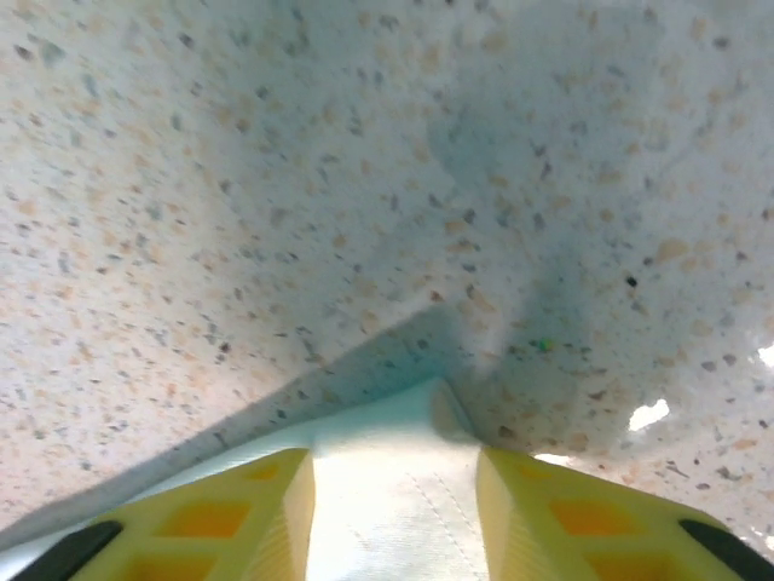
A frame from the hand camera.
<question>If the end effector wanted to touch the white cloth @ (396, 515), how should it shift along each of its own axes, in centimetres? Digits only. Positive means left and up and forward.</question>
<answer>[0.0, -1.8, 0.4]</answer>
